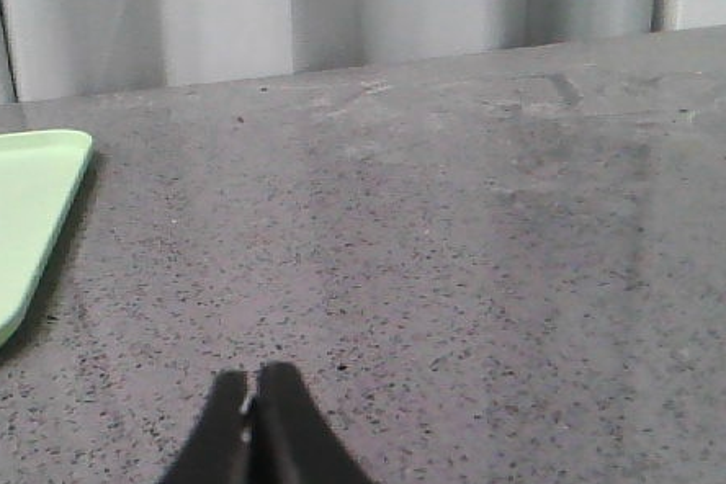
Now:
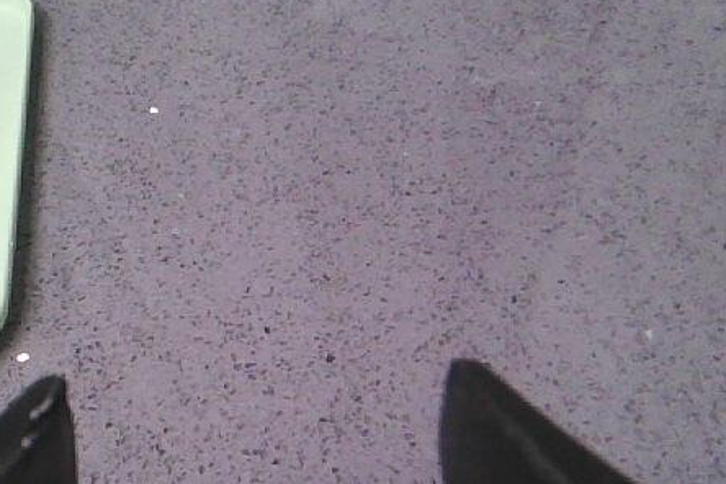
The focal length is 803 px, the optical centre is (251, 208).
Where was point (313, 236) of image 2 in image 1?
[331, 284]
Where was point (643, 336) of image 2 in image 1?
[678, 353]
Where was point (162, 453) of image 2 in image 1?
[155, 435]
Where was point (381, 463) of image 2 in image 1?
[392, 445]
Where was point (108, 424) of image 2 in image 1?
[103, 413]
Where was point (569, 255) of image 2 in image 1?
[594, 297]
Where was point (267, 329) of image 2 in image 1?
[279, 346]
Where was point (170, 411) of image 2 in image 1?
[170, 404]
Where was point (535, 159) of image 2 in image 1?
[556, 236]
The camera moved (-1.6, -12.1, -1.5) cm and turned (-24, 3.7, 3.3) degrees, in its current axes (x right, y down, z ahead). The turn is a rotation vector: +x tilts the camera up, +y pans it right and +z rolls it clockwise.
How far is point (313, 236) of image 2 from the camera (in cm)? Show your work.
In image 1: (331, 284)
Lens distortion: small
Corrected for the turn = (331, 284) rotated by (24, -3.7, -3.3) degrees = (275, -65)
Parallax in y = -65 - 236 = -301 px
Pixels from centre = -65 - 208 = -273 px
Depth = (focal length * move down - pixels from centre * move ahead) / parallax = (803 * (-12.1) - (-273) * (-1.5)) / (-301) = (-9716.3 - 409.5) / (-301) = -10125.8 / (-301) = 33.6 cm
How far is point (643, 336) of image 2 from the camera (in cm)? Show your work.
In image 1: (678, 353)
Lens distortion: small
Corrected for the turn = (678, 353) rotated by (24, -3.7, -3.3) degrees = (618, -11)
Parallax in y = -11 - 336 = -347 px
Pixels from centre = -11 - 208 = -219 px
Depth = (focal length * move down - pixels from centre * move ahead) / parallax = (803 * (-12.1) - (-219) * (-1.5)) / (-347) = (-9716.3 - 328.5) / (-347) = -10044.8 / (-347) = 28.9 cm
